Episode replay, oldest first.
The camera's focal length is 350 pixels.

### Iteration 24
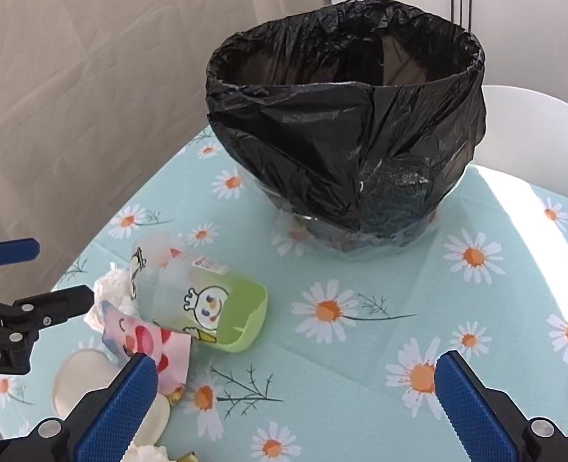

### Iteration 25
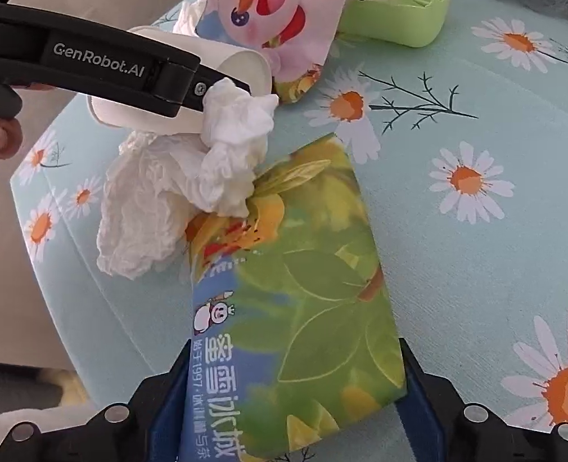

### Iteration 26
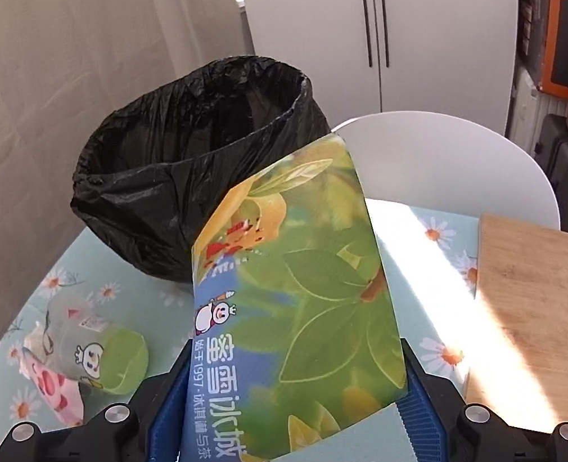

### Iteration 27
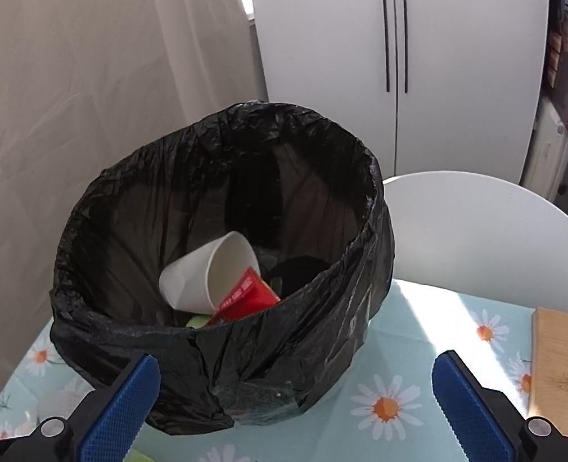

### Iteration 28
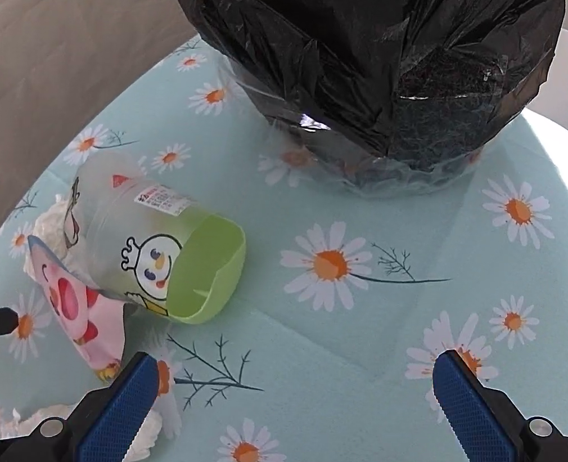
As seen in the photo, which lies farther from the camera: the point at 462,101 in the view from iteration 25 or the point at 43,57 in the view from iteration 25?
point at 462,101 in the view from iteration 25
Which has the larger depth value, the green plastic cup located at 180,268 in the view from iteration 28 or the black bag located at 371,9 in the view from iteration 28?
green plastic cup
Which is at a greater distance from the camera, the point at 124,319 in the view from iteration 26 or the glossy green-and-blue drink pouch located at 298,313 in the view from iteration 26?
point at 124,319 in the view from iteration 26
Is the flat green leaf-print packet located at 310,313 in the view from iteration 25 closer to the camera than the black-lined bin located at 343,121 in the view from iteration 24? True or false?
True
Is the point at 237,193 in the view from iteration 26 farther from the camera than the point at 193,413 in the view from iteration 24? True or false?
False
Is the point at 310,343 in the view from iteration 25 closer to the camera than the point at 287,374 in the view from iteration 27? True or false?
True
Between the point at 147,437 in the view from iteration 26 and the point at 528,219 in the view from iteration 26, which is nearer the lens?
point at 147,437 in the view from iteration 26
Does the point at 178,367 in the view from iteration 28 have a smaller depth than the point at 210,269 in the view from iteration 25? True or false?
False
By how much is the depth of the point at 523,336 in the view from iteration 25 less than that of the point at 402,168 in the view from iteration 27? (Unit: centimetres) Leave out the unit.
116.5
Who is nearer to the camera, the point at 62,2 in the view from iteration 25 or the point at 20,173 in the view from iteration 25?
point at 20,173 in the view from iteration 25
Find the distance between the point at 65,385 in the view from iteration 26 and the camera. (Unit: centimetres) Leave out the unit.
25.2
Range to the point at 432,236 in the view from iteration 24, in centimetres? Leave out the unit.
33.3
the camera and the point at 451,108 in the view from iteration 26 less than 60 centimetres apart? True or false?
False
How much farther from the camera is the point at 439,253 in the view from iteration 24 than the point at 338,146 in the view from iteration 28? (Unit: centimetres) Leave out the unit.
13.3
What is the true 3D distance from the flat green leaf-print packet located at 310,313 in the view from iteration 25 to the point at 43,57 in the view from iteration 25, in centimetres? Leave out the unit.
10.7
